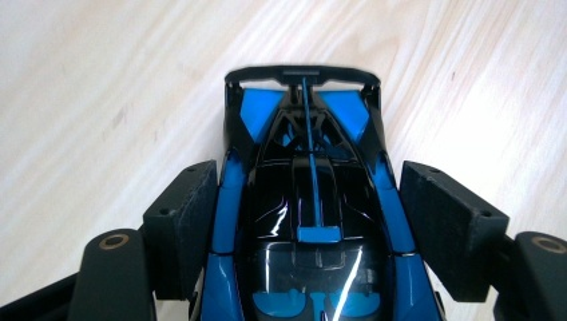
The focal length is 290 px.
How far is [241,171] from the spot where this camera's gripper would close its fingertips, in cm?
3.3

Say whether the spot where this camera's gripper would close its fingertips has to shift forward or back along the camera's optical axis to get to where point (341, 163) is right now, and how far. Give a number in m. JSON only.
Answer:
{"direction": "back", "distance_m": 0.028}

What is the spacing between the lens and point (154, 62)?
0.175m

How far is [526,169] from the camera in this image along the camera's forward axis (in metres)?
0.139

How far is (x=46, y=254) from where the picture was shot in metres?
0.148

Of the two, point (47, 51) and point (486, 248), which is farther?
point (47, 51)

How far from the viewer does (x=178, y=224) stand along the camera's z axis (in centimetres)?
6.3

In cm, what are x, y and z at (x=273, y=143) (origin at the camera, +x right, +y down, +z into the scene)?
(-0.3, -0.5, 8.9)

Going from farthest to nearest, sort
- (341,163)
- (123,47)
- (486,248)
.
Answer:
(123,47) → (341,163) → (486,248)

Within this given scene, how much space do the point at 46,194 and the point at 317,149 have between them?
0.519 feet

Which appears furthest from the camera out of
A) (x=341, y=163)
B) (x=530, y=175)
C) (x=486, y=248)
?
(x=530, y=175)

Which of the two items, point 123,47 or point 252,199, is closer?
point 252,199

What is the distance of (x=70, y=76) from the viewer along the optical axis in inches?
7.00

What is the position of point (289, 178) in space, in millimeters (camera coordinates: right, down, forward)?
(2, 5, 81)

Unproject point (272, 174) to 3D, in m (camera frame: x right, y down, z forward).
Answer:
(-0.003, 0.004, 0.083)

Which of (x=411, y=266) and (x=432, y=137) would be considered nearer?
(x=411, y=266)

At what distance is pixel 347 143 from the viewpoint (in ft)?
0.296

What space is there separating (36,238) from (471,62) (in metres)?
0.251

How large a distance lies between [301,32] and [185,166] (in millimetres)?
103

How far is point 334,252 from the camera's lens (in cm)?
7.2

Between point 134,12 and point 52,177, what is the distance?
11.3 centimetres

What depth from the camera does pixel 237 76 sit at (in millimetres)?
108

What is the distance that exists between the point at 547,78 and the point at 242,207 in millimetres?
174

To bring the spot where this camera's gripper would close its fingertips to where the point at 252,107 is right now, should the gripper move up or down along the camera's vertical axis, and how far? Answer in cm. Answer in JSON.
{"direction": "up", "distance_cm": 2.6}

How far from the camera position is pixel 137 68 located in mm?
175

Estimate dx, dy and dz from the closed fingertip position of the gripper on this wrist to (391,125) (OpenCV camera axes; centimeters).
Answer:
(4.7, -2.6, 3.8)

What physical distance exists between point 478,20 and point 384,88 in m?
0.070
